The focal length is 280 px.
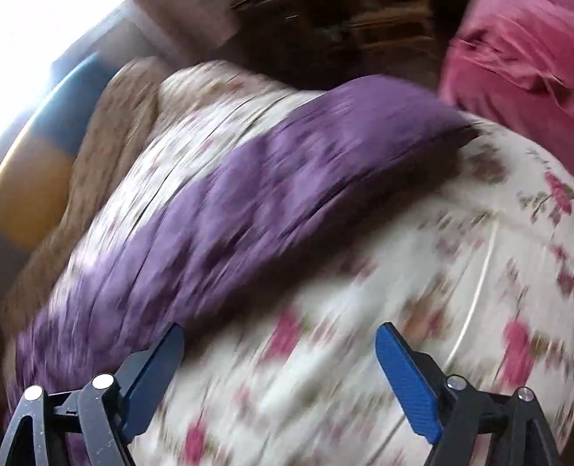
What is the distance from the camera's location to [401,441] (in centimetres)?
9.6

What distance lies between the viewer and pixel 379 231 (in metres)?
0.160

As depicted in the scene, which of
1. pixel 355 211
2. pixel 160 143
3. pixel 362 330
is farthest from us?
pixel 160 143

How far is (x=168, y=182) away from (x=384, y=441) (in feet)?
1.108

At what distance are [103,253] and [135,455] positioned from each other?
0.882ft

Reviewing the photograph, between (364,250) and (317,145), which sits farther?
(317,145)

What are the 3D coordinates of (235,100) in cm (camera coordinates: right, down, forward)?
(-7.5, -20.1, 37.8)

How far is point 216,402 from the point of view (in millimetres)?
145

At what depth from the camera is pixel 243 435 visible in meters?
0.127

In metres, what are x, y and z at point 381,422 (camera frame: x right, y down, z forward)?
(0.048, 0.091, 0.106)

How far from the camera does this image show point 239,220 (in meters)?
0.198

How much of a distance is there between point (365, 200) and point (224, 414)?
15.5cm

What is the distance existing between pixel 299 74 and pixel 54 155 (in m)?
1.276

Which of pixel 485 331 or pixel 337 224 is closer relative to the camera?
pixel 485 331

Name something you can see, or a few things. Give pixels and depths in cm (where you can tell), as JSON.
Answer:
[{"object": "jacket sleeve", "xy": [278, 179], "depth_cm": 20.2}, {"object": "pink cloth", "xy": [546, 59]}]

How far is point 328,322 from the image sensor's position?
5.82 inches

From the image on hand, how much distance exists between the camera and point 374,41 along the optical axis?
1056mm

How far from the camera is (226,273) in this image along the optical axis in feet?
0.592
